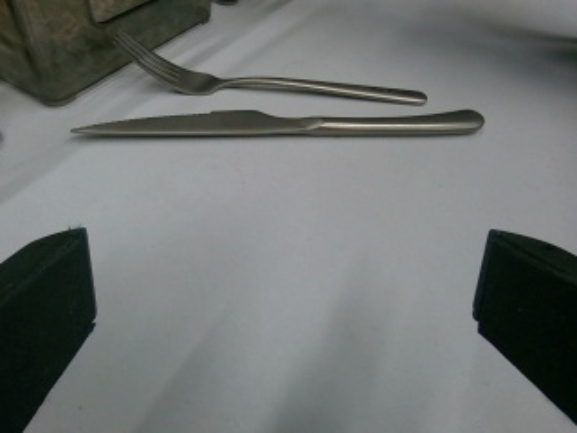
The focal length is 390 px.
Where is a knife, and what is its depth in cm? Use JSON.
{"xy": [219, 123], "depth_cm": 21.2}
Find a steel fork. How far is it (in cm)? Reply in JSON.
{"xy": [193, 83], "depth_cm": 23.4}
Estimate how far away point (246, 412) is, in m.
0.127
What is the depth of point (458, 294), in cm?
16.5
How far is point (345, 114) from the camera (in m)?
0.236
